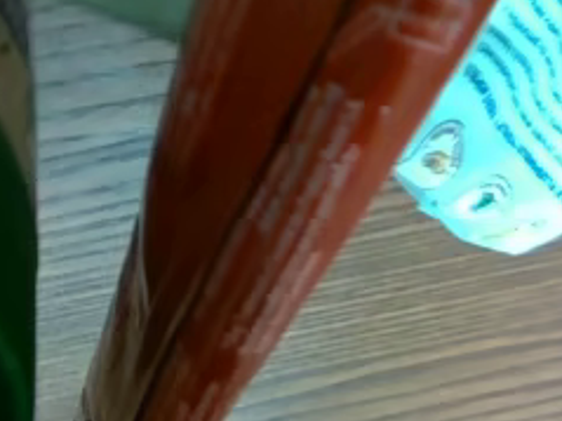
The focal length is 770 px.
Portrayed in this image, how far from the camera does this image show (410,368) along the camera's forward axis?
0.227 m

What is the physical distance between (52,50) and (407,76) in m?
0.088

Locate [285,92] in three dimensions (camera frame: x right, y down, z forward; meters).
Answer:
(0.000, -0.009, 0.062)

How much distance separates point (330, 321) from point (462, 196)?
8.8 centimetres

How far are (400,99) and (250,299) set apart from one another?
0.020 m

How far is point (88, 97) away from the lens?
0.453 ft

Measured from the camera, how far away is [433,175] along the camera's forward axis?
0.116 metres

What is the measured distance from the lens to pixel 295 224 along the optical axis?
63 mm

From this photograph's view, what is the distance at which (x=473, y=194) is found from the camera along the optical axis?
122mm

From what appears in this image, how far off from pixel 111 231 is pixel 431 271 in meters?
0.082

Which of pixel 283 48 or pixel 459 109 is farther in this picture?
pixel 459 109

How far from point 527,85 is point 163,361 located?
6.7 cm

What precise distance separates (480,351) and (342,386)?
0.040 m

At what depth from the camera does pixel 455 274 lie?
0.202 m

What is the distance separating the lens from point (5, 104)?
0.223 feet

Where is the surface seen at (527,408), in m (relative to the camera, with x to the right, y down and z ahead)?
(0.075, 0.062, 0.259)

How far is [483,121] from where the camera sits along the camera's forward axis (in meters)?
0.112

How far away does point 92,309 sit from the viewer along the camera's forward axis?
17.8cm

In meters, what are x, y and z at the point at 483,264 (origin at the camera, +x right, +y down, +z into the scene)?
(0.049, 0.013, 0.203)
